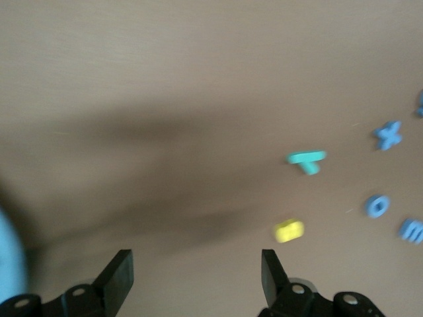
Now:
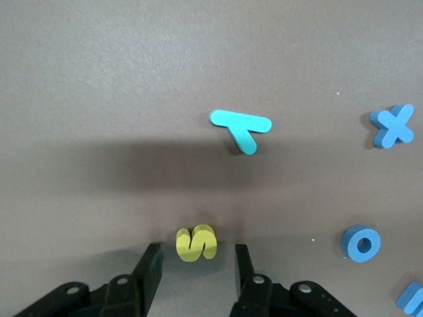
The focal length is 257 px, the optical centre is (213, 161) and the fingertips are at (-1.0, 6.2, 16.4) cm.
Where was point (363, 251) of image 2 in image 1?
[378, 210]
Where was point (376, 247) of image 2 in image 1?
[386, 205]
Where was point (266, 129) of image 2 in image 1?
[323, 157]
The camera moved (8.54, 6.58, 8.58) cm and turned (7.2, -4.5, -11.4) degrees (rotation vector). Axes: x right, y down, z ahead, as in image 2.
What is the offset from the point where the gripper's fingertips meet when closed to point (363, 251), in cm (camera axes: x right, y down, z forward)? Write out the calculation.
Match in image 1: (378, 210)
Lens distortion: small
Corrected for the turn = (378, 210) rotated by (-7.2, 4.5, 11.4) degrees = (398, 286)
Disparity in x = 398 − 363 = 35 px
Pixels from centre = 398 − 213 = 185 px
Depth = (focal length × move right − pixels from centre × move ahead) ÷ disparity = (257 × 8.54 − 185 × 8.58) ÷ 35 = (2194.78 − 1587.3) ÷ 35 = 607.48 ÷ 35 = 17.4 cm
Right of the camera ≈ 10.3 cm
Down from the camera ≈ 6.2 cm
Offset = (right, down, depth) − fingertips = (10.3, 6.2, 17.4) − (-1.0, 6.2, 16.4) = (11.3, 0.0, 1.0) cm
Between the fingers? no
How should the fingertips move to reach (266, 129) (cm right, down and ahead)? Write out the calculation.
Match in image 1: (323, 157)
Lens distortion: small
Corrected for the turn = (323, 157) rotated by (-7.2, 4.5, 11.4) degrees = (344, 215)
Disparity in y = 215 − 129 = 86 px
Pixels from centre = 215 − 161 = 54 px
Depth = (focal length × move down − pixels from centre × move ahead) ÷ disparity = (257 × 6.58 − 54 × 8.58) ÷ 86 = (1691.06 − 463.32) ÷ 86 = 1227.74 ÷ 86 = 14.3 cm
Right of the camera = (x − centre x) × depth ÷ focal length = (266 − 213) × 14.3 ÷ 257 = 2.9 cm
Down from the camera = (y − centre y) × depth ÷ focal length = (129 − 161) × 14.3 ÷ 257 = -1.8 cm
Offset = (right, down, depth) − fingertips = (2.9, -1.8, 14.3) − (-1.0, 6.2, 16.4) = (3.9, -8.0, -2.1) cm
Between the fingers? no
